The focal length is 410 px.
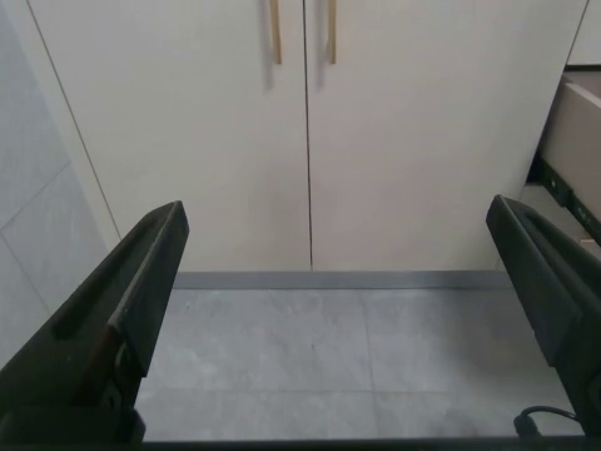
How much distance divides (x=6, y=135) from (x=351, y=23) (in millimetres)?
538

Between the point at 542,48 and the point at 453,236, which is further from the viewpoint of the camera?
the point at 453,236

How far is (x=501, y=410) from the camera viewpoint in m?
0.75

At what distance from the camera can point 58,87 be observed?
0.67 m

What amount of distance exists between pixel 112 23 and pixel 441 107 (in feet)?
1.75

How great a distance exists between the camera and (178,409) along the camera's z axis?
78.0 cm

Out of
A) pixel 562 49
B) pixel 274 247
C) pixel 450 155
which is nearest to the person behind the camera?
pixel 562 49

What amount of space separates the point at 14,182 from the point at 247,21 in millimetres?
429

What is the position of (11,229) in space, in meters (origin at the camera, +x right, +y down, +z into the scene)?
(-0.437, 0.007, 0.613)

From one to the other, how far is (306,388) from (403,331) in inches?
10.33

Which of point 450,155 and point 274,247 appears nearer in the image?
point 450,155

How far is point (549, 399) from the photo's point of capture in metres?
0.77

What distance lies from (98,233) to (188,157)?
0.28 meters

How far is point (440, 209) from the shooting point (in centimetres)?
80.0

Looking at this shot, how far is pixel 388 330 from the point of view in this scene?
91.6 centimetres

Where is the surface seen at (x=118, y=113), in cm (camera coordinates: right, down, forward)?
(-31.3, -19.2, 69.9)

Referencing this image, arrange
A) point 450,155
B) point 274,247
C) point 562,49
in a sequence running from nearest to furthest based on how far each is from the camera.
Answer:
point 562,49 → point 450,155 → point 274,247

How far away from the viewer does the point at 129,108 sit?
0.69 m

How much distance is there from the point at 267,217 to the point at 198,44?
343 mm

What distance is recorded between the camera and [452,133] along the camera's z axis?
69.7cm

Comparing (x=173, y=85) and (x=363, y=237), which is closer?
(x=173, y=85)

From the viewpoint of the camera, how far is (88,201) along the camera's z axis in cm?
81.2

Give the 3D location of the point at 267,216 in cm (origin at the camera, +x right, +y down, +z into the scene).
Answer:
(-6.7, -1.9, 82.5)
